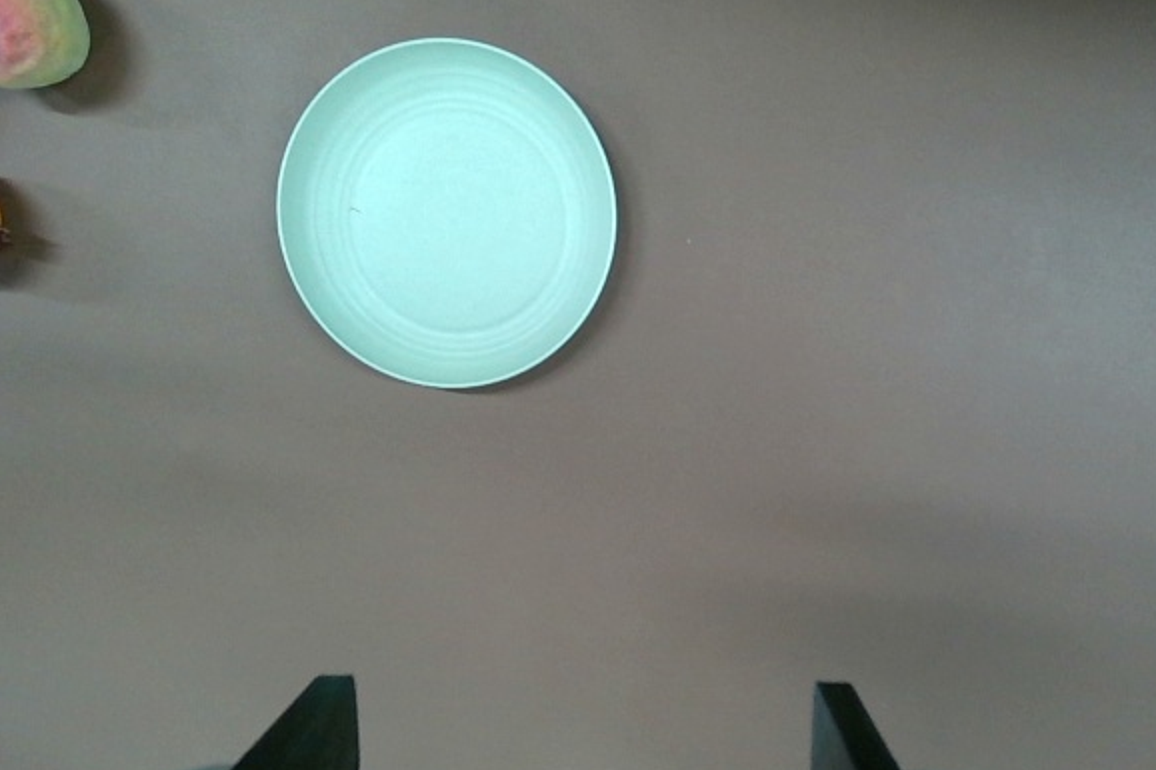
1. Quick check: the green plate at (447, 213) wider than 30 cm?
no
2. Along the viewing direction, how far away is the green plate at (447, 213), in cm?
~53.5 cm
